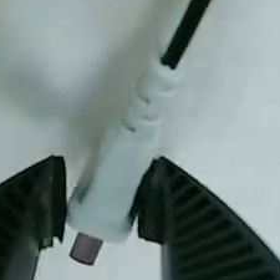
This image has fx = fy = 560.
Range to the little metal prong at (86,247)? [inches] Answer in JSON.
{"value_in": 5.2}
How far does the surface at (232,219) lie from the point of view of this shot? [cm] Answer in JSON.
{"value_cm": 10.8}
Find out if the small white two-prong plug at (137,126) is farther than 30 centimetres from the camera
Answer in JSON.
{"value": false}
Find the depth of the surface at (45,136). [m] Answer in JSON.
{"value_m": 0.138}
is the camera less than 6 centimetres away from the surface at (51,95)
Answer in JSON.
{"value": false}
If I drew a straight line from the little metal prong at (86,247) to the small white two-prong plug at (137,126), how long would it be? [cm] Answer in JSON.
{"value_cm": 3.2}
